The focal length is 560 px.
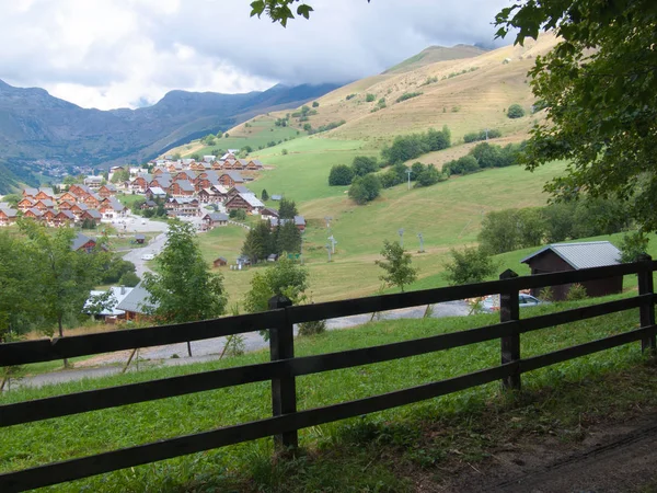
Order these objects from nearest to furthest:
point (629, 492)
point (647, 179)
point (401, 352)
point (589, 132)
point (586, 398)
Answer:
point (629, 492), point (401, 352), point (586, 398), point (589, 132), point (647, 179)

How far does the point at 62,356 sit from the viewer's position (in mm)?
3385

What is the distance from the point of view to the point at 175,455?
12.2ft

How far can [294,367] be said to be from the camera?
4207 millimetres

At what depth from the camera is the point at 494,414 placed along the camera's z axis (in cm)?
522

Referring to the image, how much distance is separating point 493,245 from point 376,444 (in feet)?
230

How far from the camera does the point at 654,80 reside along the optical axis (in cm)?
522

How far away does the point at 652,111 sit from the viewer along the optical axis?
8844mm

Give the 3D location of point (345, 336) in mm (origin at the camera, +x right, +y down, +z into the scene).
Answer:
(648, 3447, 21312)

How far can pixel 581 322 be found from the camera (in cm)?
1381

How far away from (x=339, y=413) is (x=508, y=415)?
1.77 meters

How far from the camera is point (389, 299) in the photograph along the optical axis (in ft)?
15.5

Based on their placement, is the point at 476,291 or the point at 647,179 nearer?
the point at 476,291

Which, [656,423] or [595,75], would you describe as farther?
[595,75]

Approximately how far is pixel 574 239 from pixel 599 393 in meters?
70.6

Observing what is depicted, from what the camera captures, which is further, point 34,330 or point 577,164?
point 34,330

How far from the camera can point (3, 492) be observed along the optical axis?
3.24m

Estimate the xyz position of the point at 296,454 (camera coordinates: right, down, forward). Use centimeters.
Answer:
(-25, 159, 427)

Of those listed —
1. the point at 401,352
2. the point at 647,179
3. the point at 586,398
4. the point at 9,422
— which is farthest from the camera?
the point at 647,179

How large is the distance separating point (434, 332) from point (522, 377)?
1130 centimetres

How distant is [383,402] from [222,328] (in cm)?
157

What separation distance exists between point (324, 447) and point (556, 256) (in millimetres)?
36651

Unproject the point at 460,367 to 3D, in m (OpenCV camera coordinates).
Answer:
(2.21, 2.03, 9.35)
